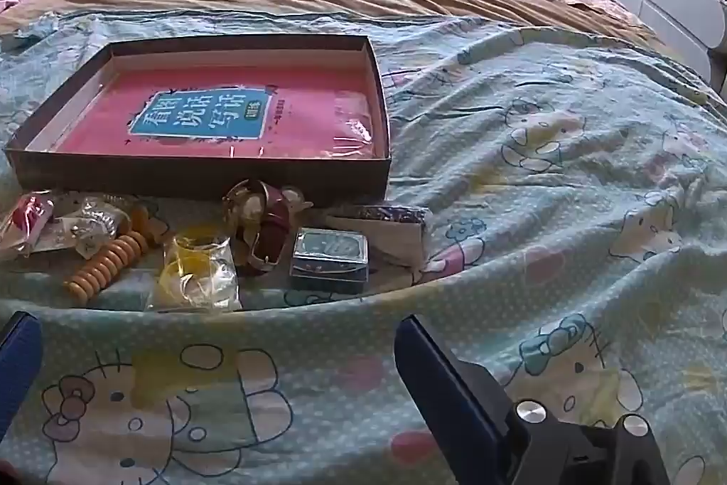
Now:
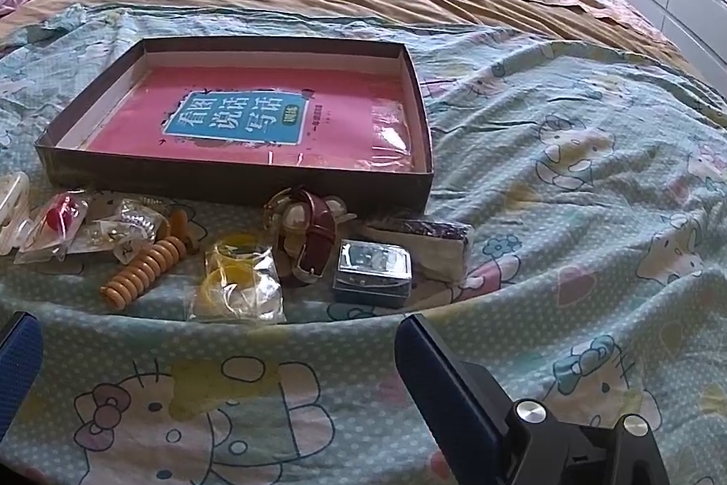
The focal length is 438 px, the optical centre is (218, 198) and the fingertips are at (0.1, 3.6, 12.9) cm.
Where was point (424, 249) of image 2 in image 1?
[382, 234]
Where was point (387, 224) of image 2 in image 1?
[345, 211]
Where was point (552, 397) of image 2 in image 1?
[520, 378]
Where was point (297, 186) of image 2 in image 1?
[254, 178]
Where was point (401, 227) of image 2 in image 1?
[359, 214]
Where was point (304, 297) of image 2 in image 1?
[261, 285]
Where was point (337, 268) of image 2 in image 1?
[294, 255]
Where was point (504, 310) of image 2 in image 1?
[467, 292]
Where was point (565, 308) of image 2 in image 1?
[533, 288]
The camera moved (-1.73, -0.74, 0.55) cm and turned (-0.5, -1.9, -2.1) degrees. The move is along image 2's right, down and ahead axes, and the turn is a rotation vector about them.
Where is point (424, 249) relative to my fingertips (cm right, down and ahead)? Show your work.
Match in image 1: (382, 234)
Lens distortion: too large to triangulate
Depth by eye: about 23.6 cm
Right of the camera: about 12.2 cm
Down from the camera: about 3.0 cm
From the fingertips = (right, down, depth) - fingertips = (12.2, 3.0, 23.6) - (0.1, 3.6, 12.9) = (12.1, -0.6, 10.7) cm
Between the fingers? no
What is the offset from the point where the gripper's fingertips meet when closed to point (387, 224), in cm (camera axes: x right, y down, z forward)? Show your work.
Match in image 1: (345, 211)
Lens distortion: too large to triangulate
Depth by eye: about 25.4 cm
Right of the camera: about 10.4 cm
Down from the camera: about 1.6 cm
From the fingertips = (right, down, depth) - fingertips = (10.4, 1.6, 25.4) - (0.1, 3.6, 12.9) = (10.3, -2.0, 12.5) cm
Between the fingers? no
